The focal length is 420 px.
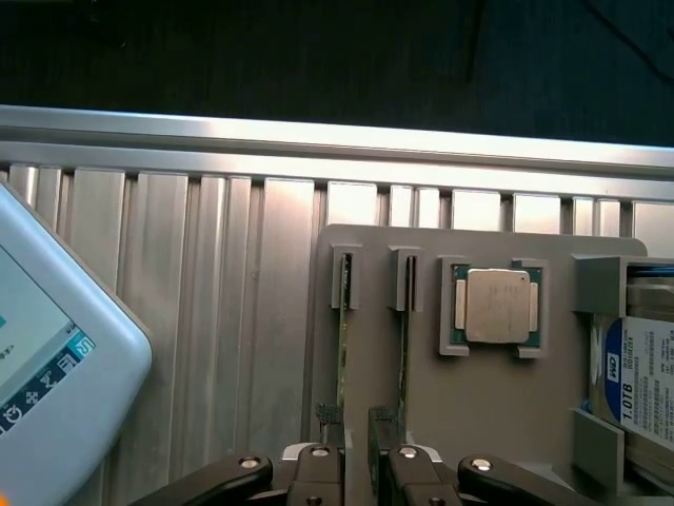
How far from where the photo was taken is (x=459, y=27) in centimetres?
116.9

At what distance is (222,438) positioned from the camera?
0.835 feet

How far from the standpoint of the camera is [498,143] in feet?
0.880

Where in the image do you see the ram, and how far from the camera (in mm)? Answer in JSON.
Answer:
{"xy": [345, 359], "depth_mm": 250}

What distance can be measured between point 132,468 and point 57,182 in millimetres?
184

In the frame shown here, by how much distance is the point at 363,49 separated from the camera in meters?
1.152

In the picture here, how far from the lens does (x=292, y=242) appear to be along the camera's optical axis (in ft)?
0.855

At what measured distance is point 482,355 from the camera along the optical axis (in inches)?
9.91

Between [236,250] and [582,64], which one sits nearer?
[236,250]

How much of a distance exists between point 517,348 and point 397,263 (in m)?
0.089

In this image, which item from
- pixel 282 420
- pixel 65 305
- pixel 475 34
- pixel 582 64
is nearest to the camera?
pixel 65 305

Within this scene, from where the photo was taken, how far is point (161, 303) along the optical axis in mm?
257

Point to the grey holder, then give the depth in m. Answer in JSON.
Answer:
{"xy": [494, 400], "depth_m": 0.251}

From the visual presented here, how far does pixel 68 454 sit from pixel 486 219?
27.3cm

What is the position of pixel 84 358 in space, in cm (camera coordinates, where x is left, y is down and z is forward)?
(13.2, 5.3, 21.6)

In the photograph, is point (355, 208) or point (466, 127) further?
point (466, 127)

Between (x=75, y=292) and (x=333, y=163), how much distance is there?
6.43 inches

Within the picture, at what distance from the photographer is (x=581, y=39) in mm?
1186

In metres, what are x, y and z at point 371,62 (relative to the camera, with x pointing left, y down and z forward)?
(-0.098, -0.543, 1.150)
